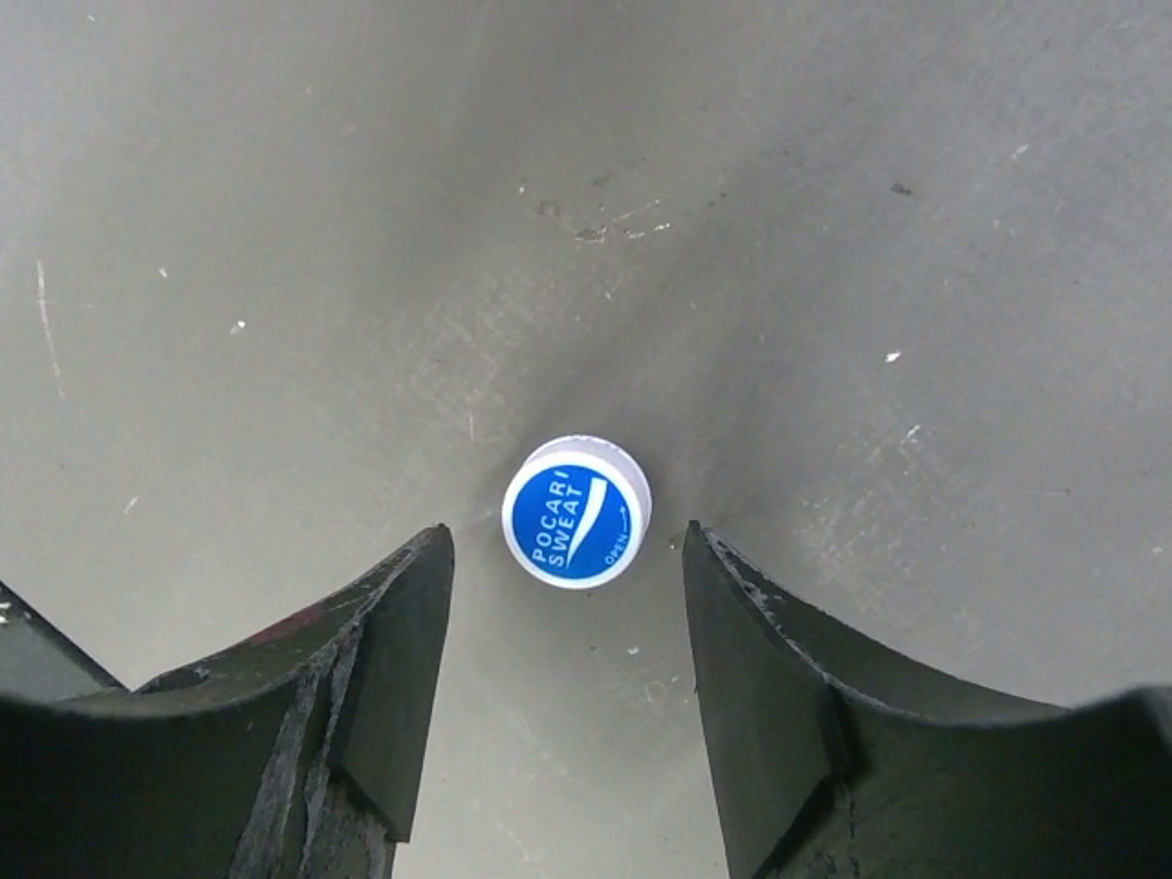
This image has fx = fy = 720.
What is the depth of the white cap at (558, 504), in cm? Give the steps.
True size ~ 2.9 cm
Edges: (509, 484), (641, 539)
Apparent size = sqrt((641 - 509)**2 + (539 - 484)**2) = 143 px
Depth = focal length * true size / apparent size = 720 * 2.9 / 143 = 14.6 cm
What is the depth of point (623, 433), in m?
0.16
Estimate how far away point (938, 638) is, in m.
0.15
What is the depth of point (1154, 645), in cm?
14.9
